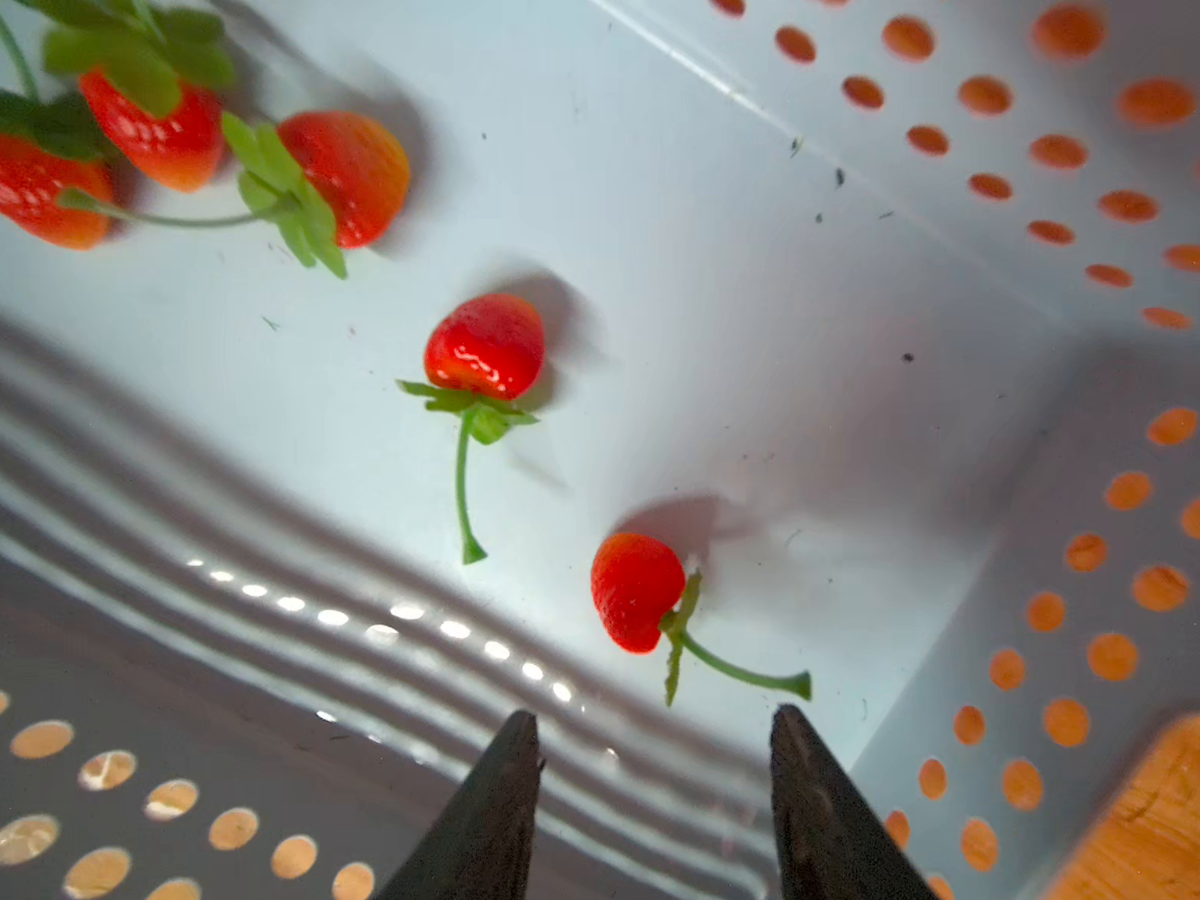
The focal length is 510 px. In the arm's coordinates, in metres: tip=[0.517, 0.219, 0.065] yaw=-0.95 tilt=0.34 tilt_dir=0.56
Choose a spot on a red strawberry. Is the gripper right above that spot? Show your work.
Red strawberry: pixel (173, 147)
Going straight down, the gripper lands at: (658, 652)
Offset right in the picture: about -0.098 m
Offset up in the picture: about 0.105 m
Picture right, in the arm's axes = (cos(yaw), sin(yaw)) = (cos(-0.95), sin(-0.95)) = (0.582, -0.813)
Picture up, in the arm's axes = (-sin(yaw), cos(yaw)) = (0.813, 0.582)
Move = offset right * picture right + offset up * picture up = -0.098 * (0.582, -0.813) + 0.105 * (0.813, 0.582) = (0.028, 0.141) m
New position = tip + move = (0.517, 0.219) + (0.028, 0.141) = (0.545, 0.360) m
Distance to move = sqrt(0.028^2 + 0.141^2) = 0.144 m
Lined up (within 0.02 m)? 0.144 >= 0.02, so no
